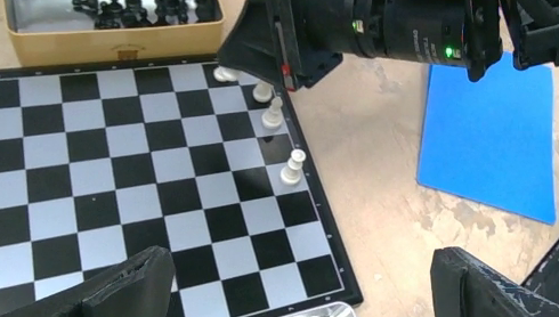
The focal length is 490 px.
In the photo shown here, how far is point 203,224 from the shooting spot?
1.348 ft

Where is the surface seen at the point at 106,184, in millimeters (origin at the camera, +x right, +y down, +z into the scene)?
(-139, 21, 415)

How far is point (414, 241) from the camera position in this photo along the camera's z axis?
45.4cm

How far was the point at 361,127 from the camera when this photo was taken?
1.691 ft

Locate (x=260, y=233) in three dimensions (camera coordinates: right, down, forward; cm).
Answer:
(-1.5, 6.3, 41.4)

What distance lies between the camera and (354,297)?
398mm

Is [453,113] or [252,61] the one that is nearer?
[252,61]

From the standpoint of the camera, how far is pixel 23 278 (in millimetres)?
366

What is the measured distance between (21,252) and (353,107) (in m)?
0.33

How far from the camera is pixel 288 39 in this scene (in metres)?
0.31

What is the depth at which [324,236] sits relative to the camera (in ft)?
1.39

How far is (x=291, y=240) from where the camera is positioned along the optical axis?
41.6 cm

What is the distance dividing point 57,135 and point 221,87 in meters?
0.15

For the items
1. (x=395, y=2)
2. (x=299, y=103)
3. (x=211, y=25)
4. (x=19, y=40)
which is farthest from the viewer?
(x=299, y=103)

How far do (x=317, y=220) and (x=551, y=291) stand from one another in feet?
0.79

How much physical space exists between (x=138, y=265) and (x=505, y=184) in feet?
1.55

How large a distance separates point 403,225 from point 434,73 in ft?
0.67

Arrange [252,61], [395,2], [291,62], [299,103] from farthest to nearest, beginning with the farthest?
1. [299,103]
2. [252,61]
3. [291,62]
4. [395,2]

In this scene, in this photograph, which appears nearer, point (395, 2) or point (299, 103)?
point (395, 2)

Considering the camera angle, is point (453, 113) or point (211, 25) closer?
point (211, 25)

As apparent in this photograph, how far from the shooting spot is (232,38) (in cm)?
37.6

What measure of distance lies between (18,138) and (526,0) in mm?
390

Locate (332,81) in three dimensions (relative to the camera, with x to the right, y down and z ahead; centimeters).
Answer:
(6.0, -8.5, 54.3)
